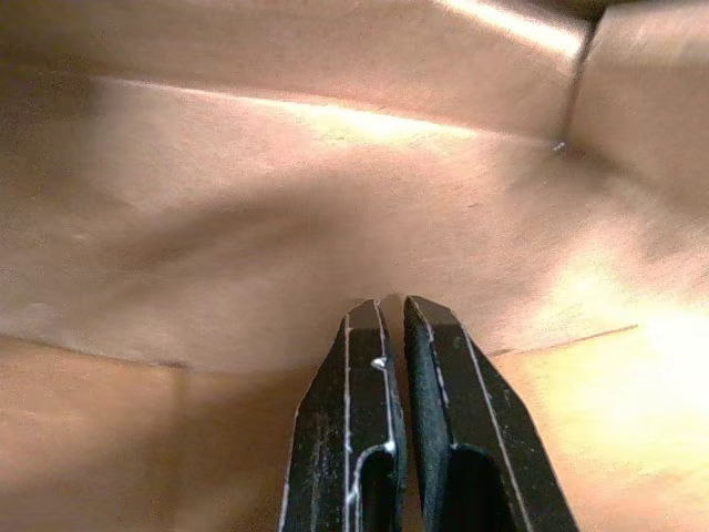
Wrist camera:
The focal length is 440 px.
Question: What distance is the spot at pixel (263, 145) from the camera at?
[1] 2.4 inches [2] 4.2 inches
Answer: 2

Question: Distance of the spot at pixel (75, 254) from the lens?
[1] 0.6 inches [2] 2.0 inches [3] 3.7 inches [4] 1.1 inches
Answer: 3

Question: Distance from the spot at pixel (75, 254) to the spot at pixel (151, 315)? (in inches)
Answer: 0.8 inches.

Question: does the spot at pixel (95, 360) sit further than 1.5 inches away from the lens
[1] Yes [2] No
Answer: 1

Question: How far does the camera sit from the spot at pixel (575, 330)?
[1] 2.8 inches [2] 7.1 inches [3] 11.2 inches [4] 4.5 inches
Answer: 4

